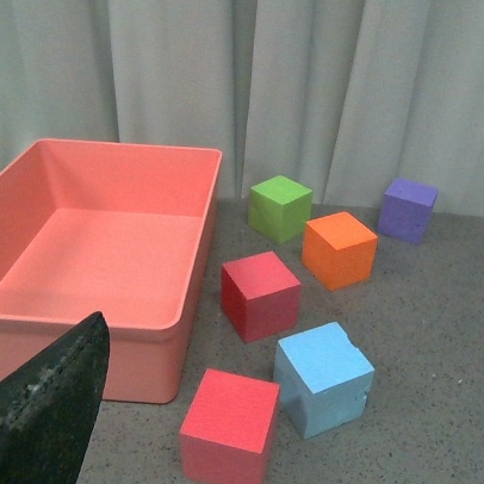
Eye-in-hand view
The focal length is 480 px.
Comparing distances from the fingertips to the red foam cube located at (259,287) and to the block located at (230,421), the shorter one belongs to the block.
